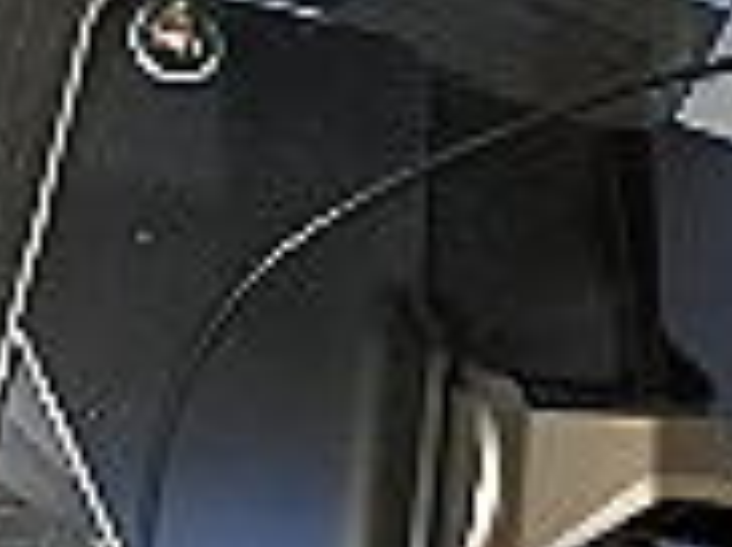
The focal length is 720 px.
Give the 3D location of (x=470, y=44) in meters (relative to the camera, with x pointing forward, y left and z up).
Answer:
(0.854, -0.123, 0.267)

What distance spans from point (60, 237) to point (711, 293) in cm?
45.6

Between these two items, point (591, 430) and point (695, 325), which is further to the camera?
point (695, 325)

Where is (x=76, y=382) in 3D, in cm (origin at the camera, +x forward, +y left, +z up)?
(38.1, 15.0, -5.7)

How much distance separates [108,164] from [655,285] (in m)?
0.39

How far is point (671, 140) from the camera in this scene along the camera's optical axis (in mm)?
583

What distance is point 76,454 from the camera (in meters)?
0.37

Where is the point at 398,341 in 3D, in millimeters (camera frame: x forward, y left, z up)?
(429, -19, -41)

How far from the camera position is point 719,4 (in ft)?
3.23

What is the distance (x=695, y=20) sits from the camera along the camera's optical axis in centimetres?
96.6

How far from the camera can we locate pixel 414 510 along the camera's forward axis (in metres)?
0.38

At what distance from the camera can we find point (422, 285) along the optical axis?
46.5 cm

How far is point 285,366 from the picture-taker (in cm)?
41.7

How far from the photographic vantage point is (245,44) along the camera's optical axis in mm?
479

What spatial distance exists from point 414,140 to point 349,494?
0.24 metres

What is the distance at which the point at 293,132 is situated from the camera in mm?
471

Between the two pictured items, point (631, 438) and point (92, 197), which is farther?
point (92, 197)

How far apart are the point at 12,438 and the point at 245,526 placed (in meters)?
0.14

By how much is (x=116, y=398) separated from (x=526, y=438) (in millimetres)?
213

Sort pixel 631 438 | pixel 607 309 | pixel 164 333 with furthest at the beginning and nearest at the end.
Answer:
pixel 607 309 > pixel 164 333 > pixel 631 438

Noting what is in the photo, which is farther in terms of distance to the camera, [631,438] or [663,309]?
[663,309]

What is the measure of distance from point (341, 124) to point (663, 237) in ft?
0.86

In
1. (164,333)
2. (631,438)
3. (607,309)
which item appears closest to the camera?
(631,438)
